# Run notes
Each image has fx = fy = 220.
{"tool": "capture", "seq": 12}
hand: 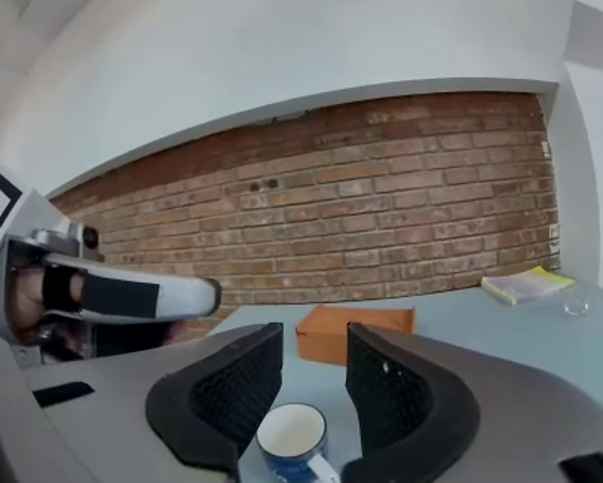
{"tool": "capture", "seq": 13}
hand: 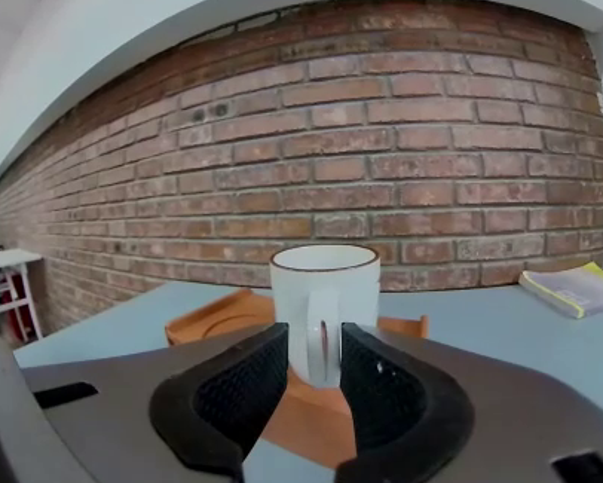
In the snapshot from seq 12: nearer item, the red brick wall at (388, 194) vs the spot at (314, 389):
the spot at (314, 389)
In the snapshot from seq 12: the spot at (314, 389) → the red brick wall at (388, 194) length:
0.57 m
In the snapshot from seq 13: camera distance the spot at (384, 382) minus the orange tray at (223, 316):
-0.18 m
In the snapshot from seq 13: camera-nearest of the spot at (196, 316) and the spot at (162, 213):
the spot at (196, 316)
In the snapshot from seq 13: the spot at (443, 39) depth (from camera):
0.32 m
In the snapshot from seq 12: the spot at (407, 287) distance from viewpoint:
0.70 m
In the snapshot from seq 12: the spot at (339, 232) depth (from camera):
0.73 m
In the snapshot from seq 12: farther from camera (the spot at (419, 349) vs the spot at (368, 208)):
the spot at (368, 208)
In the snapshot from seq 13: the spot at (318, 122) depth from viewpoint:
0.43 m
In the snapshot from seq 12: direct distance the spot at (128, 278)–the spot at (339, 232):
0.66 m
